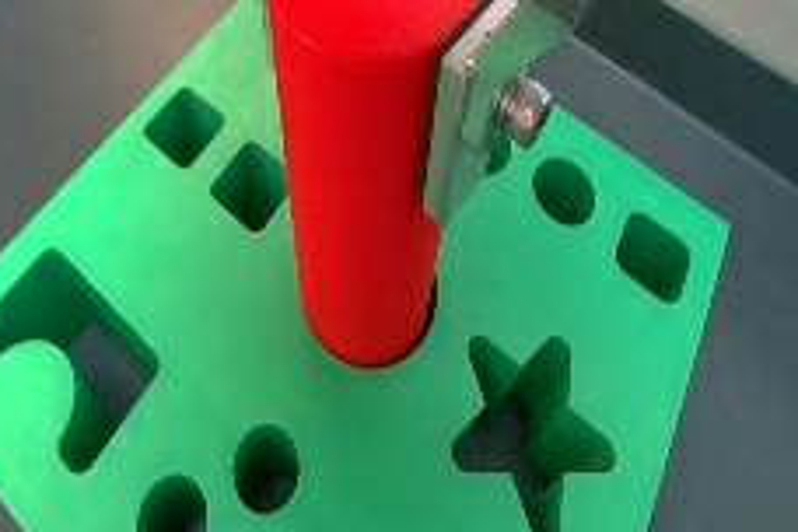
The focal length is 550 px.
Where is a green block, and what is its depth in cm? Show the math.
Pixel: (575, 292)
Edges: (3, 258), (653, 506)
Size in the image = sqrt((653 - 3)**2 + (506 - 258)**2) = 696 px
Actual size ~ 24.0 cm
Distance = focal length * actual size / size in the image = 550 * 24.0 / 696 = 19.0 cm
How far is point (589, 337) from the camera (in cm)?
20.2
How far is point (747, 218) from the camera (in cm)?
28.8
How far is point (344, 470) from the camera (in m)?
0.179
